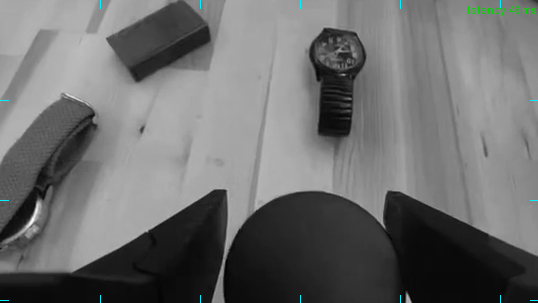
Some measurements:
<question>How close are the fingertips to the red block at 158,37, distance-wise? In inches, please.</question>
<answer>6.9 in</answer>
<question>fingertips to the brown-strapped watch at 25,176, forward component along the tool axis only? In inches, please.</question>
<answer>2.6 in</answer>
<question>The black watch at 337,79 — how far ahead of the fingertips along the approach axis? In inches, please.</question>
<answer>4.6 in</answer>
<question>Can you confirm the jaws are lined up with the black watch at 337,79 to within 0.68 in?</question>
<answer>no</answer>
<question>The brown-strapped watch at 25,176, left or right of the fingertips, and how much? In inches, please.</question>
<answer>5.6 in to the left</answer>
